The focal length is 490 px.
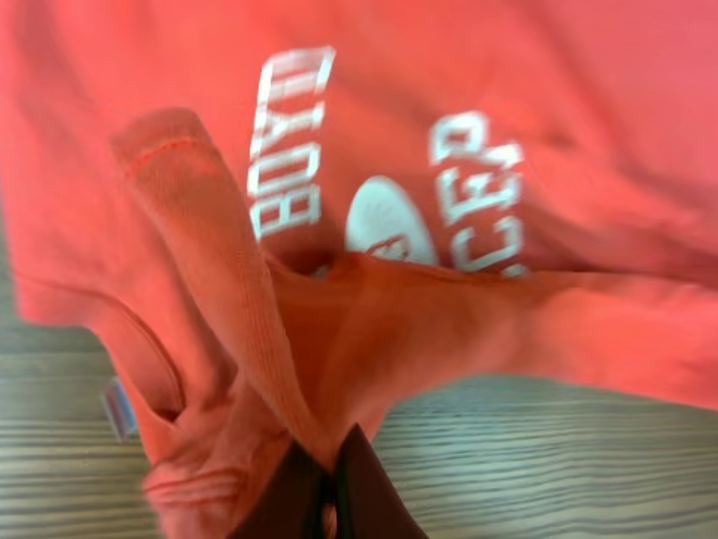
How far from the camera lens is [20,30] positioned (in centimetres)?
18.9

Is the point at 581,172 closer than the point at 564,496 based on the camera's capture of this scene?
Yes

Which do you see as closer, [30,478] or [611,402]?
[30,478]

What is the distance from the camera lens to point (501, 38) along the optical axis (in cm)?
29.0

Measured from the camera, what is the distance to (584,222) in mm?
343

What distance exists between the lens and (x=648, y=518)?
0.474 meters

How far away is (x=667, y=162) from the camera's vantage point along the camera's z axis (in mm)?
370

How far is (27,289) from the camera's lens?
209 millimetres

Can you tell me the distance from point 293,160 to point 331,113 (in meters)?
0.033

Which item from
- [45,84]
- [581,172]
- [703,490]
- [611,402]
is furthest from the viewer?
[703,490]

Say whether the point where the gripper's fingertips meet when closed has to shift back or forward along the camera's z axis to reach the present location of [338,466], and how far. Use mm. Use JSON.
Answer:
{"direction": "back", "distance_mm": 21}

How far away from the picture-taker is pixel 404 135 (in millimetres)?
280

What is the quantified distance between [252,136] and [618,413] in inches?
14.78

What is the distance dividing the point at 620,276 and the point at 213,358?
0.923ft

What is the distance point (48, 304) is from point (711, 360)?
0.395 m

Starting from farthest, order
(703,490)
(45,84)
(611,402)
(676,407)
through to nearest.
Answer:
(703,490)
(676,407)
(611,402)
(45,84)

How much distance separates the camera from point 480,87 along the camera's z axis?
0.959 feet

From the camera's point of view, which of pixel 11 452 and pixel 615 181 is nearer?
pixel 11 452

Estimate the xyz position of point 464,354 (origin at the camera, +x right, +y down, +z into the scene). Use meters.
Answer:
(0.063, 0.051, 0.297)

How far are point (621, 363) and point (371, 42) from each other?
0.860ft

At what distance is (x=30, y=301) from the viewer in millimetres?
211

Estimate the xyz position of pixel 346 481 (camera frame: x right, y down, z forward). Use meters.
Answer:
(-0.002, 0.030, 0.069)

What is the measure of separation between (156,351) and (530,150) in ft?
0.833

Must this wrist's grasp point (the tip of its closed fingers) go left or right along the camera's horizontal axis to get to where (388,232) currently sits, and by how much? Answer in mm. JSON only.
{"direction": "right", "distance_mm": 23}

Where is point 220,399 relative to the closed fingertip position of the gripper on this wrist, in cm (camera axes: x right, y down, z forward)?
(-6.3, 3.1, 14.4)

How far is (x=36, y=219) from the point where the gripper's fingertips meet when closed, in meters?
0.183

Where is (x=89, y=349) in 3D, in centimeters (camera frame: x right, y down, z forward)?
(-13.8, 4.1, 24.0)
